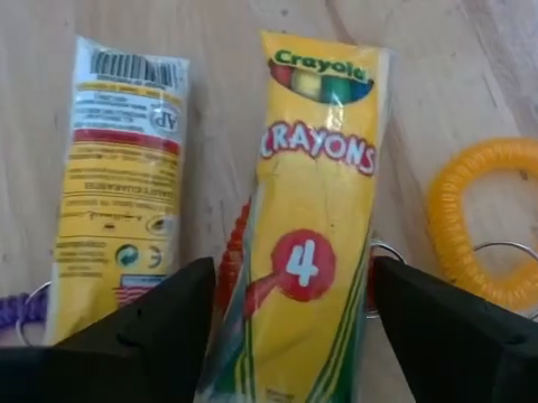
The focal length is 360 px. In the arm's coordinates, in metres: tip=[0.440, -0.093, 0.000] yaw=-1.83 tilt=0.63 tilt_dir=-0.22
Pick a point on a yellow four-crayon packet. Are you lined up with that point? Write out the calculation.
Yellow four-crayon packet: at (309, 213)
Going straight down, the gripper lands at: (295, 268)
Gap right in the image: about 0.002 m
Gap up in the image: about 0.008 m
Image right, in the arm's axes = (cos(yaw), sin(yaw)) = (cos(-1.83), sin(-1.83)) = (-0.256, -0.967)
Image up, in the arm's axes = (-sin(yaw), cos(yaw)) = (0.967, -0.256)
Move = gap right * image right + gap up * image up = 0.002 * (-0.256, -0.967) + 0.008 * (0.967, -0.256) = (0.007, -0.004) m
Goal = tip + move = (0.440, -0.093) + (0.007, -0.004) = (0.447, -0.097) m
Distance to move = sqrt(0.007^2 + (-0.004)^2) = 0.008 m
Lined up (within 0.02 m)? 0.008 < 0.02, so yes
